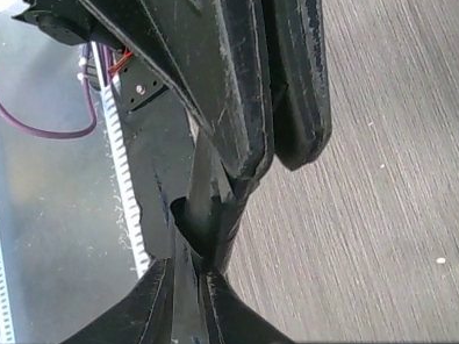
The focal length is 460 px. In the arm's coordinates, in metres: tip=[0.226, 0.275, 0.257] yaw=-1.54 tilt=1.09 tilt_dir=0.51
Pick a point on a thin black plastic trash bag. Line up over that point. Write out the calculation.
Thin black plastic trash bag: at (208, 214)
Going straight down, the gripper lands at: (406, 254)
Error right in the picture ≈ 0.017 m (measured parallel to the ground, though from here the point appears left of the landing spot)
Error up in the picture ≈ 0.018 m
Picture right, in the arm's axes = (cos(yaw), sin(yaw)) = (cos(-1.54), sin(-1.54)) = (0.031, -1.000)
Picture up, in the arm's axes = (-sin(yaw), cos(yaw)) = (1.000, 0.031)
Move = error right × picture right + error up × picture up = 0.017 × (0.031, -1.000) + 0.018 × (1.000, 0.031) = (0.019, -0.016) m
Target = tip + move = (0.226, 0.275) + (0.019, -0.016) = (0.245, 0.259) m
Length of the move = √(0.019² + (-0.016)²) = 0.025 m
Lined up to begin with (within 0.02 m)? 0.025 ≥ 0.02, so no
